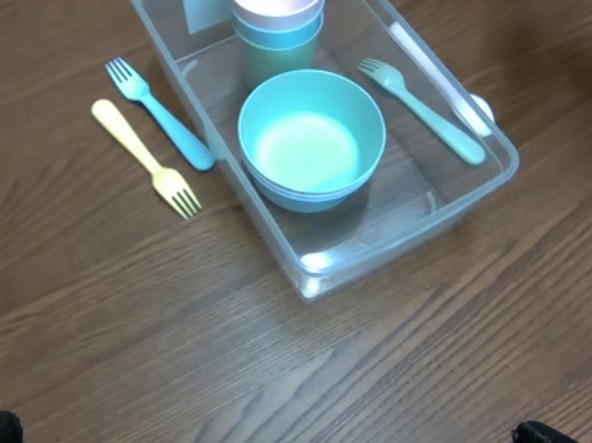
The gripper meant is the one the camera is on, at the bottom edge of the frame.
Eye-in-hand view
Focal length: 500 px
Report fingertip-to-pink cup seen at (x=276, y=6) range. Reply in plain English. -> My estimate: 37 centimeters.
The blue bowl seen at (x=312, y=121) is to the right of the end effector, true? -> Yes
